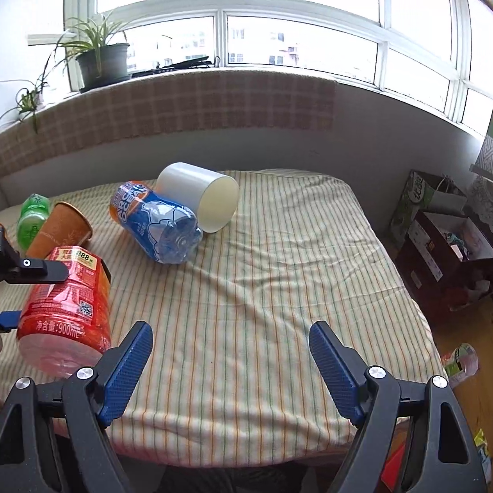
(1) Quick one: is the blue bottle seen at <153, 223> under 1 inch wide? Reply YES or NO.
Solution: NO
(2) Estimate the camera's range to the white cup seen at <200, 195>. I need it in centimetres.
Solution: 25.1 centimetres
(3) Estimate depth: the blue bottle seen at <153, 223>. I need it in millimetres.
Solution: 222 millimetres
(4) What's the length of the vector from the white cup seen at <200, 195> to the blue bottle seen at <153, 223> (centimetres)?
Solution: 6.1 centimetres
